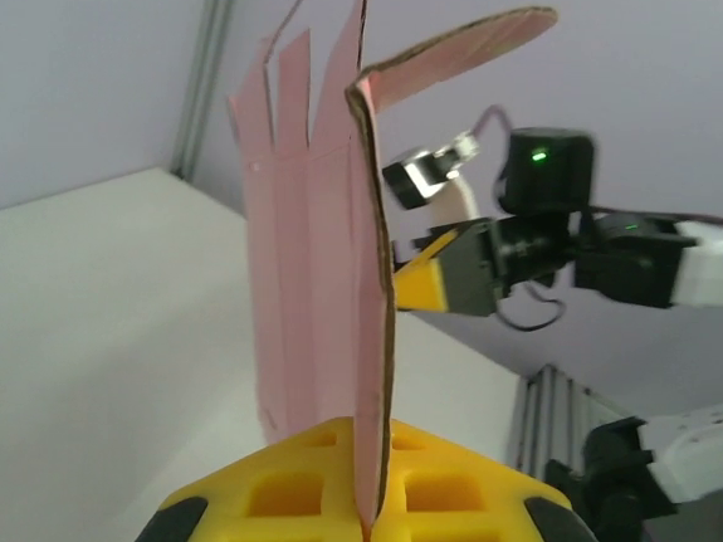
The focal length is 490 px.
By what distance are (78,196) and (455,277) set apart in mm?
626

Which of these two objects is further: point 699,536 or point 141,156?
point 141,156

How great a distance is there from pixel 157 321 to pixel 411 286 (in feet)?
1.27

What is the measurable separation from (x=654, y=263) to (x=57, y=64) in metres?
0.67

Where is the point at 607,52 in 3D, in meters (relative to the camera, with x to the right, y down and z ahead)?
(0.323, -0.287, 0.648)

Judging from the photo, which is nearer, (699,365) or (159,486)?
(159,486)

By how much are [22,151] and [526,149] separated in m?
0.61

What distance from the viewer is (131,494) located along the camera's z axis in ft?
1.33

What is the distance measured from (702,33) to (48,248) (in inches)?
33.43

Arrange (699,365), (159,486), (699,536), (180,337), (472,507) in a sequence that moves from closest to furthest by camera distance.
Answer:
1. (472,507)
2. (159,486)
3. (180,337)
4. (699,536)
5. (699,365)

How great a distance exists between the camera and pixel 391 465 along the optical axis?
7.2 cm

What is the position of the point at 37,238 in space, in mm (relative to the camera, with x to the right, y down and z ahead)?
(-406, -41, 599)

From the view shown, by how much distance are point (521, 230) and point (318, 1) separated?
0.57 meters

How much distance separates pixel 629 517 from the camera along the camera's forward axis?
469mm

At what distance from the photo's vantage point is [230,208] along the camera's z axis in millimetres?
902

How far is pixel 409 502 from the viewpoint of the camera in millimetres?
72

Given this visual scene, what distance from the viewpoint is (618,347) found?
800mm

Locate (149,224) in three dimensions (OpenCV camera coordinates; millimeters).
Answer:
(-316, -69, 719)

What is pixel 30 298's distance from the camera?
1.716ft

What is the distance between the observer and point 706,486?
43.5 cm

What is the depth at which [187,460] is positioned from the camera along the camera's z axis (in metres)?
0.45

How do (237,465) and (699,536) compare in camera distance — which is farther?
(699,536)

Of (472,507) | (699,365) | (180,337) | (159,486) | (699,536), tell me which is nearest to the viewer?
(472,507)
